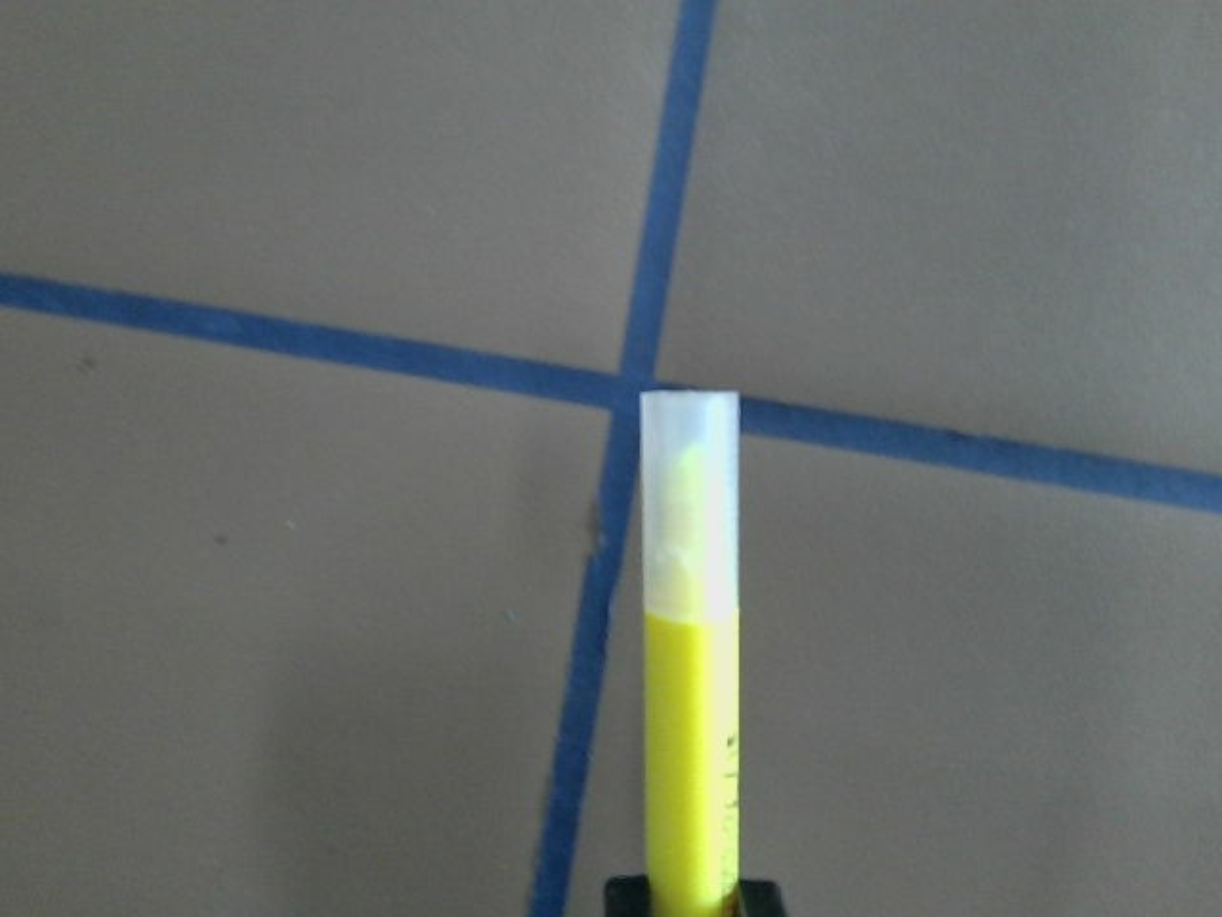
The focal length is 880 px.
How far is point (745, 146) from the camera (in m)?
0.250
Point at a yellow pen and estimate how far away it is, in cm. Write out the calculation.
Location: (690, 726)
Edge pixels: (644, 654), (739, 653)
Span in the image = √((739 - 644)² + (654 - 653)²) = 95 px
Real span ≈ 1.7 cm
Distance from the camera = focal length × real span / span in the image = 880 × 1.7 / 95 = 15.7 cm
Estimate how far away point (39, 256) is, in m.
0.264
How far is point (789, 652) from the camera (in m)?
0.242
